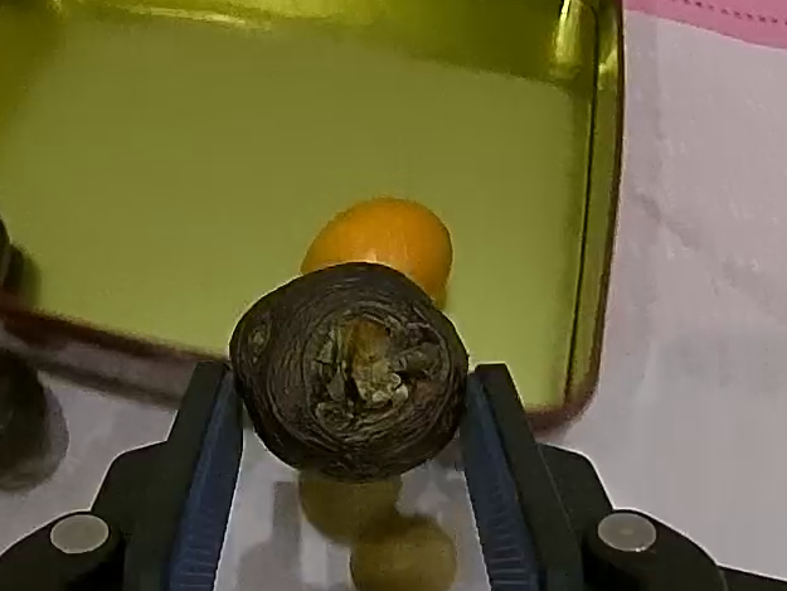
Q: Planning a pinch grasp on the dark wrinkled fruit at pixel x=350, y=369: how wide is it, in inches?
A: 1.3
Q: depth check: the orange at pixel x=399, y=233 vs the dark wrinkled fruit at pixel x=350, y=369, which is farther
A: orange
